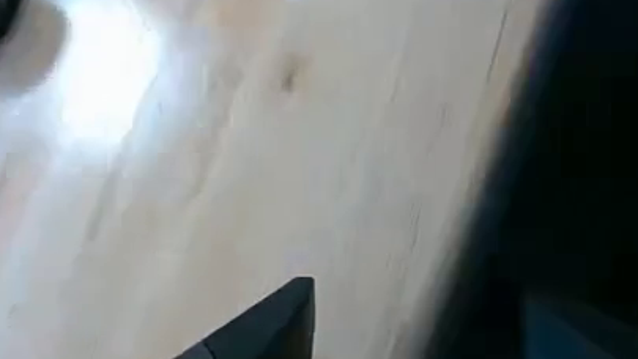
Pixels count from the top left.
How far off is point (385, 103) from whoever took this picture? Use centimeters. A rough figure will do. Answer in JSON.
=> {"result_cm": 17}
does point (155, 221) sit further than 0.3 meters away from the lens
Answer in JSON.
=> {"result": false}
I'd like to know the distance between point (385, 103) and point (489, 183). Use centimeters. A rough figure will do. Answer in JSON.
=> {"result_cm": 5}
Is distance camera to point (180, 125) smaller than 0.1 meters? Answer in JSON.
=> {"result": false}
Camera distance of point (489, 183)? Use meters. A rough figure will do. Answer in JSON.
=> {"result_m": 0.15}
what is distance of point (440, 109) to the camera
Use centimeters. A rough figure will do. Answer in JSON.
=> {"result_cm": 16}
